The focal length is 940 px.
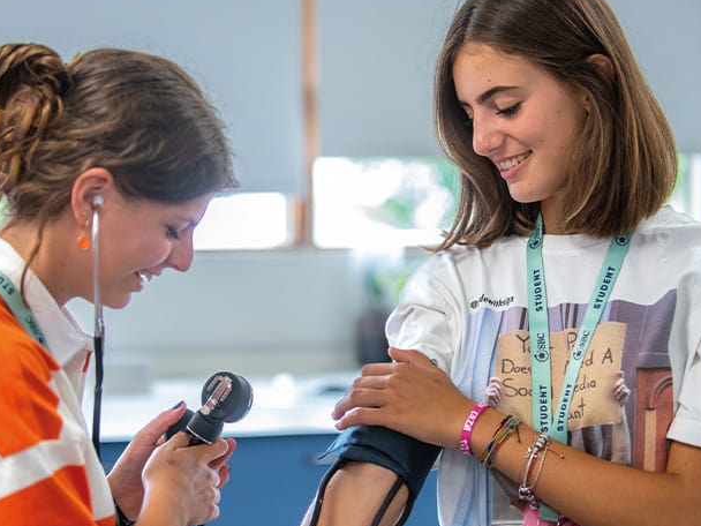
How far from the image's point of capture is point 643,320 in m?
1.39

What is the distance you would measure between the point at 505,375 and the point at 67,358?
2.11ft

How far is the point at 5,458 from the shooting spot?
3.39ft

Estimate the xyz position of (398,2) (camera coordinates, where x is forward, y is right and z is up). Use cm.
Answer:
(374, 19, 103)

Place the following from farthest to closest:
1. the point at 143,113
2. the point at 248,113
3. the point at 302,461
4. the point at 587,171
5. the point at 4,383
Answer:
the point at 248,113
the point at 302,461
the point at 587,171
the point at 143,113
the point at 4,383

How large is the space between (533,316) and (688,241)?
262mm

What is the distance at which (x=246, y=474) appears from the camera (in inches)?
119

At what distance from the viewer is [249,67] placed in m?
3.67

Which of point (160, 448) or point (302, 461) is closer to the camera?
point (160, 448)

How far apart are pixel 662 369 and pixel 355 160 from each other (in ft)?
8.93

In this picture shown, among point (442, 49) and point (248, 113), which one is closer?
point (442, 49)

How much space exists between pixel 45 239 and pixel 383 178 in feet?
9.53

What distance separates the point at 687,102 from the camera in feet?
12.9

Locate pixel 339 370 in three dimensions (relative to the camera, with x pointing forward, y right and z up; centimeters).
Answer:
(391, -5, -45)

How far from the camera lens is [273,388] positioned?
361cm

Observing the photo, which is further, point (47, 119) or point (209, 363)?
point (209, 363)

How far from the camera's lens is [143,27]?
3608 mm

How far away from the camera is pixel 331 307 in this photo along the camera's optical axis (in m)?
3.93

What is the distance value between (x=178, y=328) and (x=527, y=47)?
265cm

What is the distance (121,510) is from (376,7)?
2742 mm

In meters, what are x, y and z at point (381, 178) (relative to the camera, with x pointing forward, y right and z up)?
(4.02, 0.13, 0.36)

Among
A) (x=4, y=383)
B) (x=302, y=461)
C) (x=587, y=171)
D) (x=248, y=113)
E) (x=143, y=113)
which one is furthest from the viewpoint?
(x=248, y=113)

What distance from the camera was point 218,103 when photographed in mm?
1817
